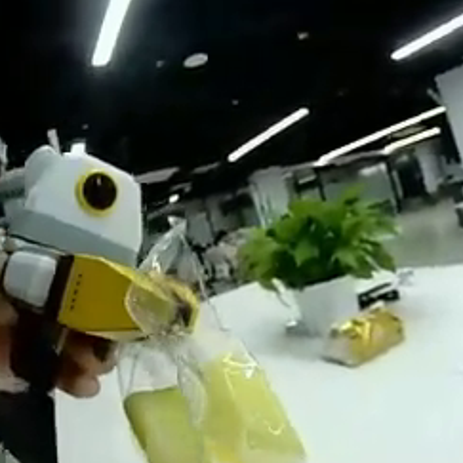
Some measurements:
(1) In the real world, how wide is the green plant? Use cm.
Solution: 17.7 cm.
(2) Depth to the rounded yellow silicone block @ (x=159, y=418), please. Use cm.
Solution: 10.0 cm.
(3) I need the length of the green plant. Use cm.
Solution: 36.8 cm.
(4) How far does the camera sit from the green plant? Use cm.
Solution: 84.0 cm.
